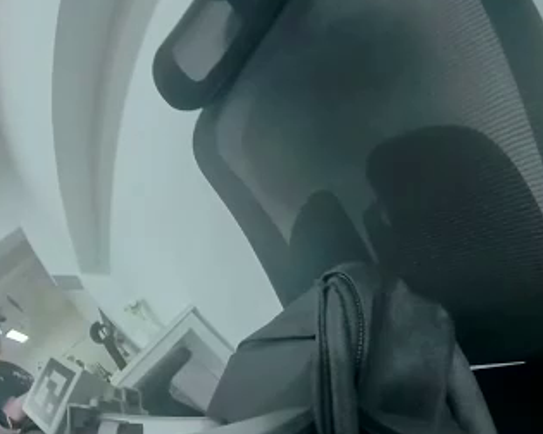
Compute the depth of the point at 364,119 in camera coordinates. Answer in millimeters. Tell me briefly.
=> Around 283 millimetres.
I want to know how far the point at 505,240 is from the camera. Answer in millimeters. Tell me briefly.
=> Depth: 186 millimetres.
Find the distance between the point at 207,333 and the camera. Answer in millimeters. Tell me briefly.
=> Around 1203 millimetres.
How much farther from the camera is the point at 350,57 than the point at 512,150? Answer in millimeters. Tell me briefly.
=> The point at 350,57 is 109 millimetres farther back.
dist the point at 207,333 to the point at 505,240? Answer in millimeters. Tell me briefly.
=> Around 1275 millimetres, point to point.
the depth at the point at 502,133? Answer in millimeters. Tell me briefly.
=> 176 millimetres, roughly.
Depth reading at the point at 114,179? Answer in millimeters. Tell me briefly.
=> About 1062 millimetres.
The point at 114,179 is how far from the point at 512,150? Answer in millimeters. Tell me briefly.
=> About 1226 millimetres apart.
